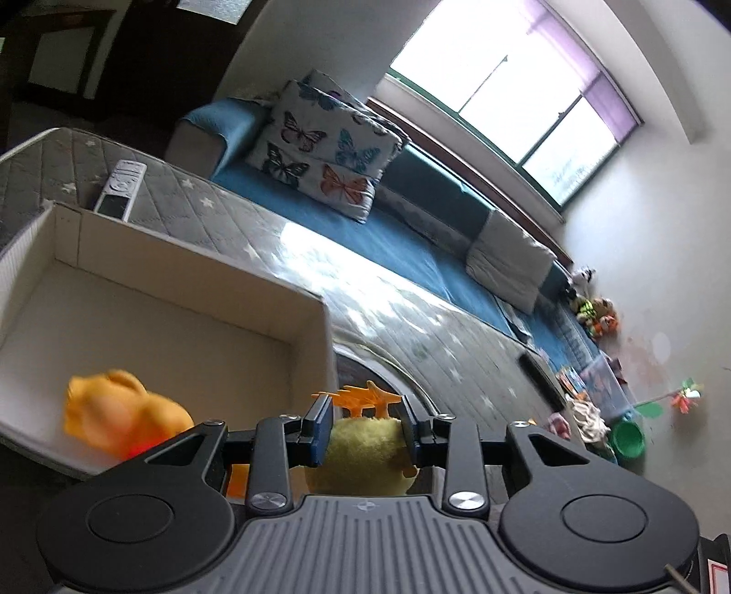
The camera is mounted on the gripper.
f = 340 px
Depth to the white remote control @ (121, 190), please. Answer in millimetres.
308 millimetres
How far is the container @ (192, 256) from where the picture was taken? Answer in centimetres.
24.9 centimetres
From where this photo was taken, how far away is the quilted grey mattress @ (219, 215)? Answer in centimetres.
41.3 centimetres
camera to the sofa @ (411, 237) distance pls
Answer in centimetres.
171.9 centimetres
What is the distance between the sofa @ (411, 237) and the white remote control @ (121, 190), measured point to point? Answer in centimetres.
153.0 centimetres
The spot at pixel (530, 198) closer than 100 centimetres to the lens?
no
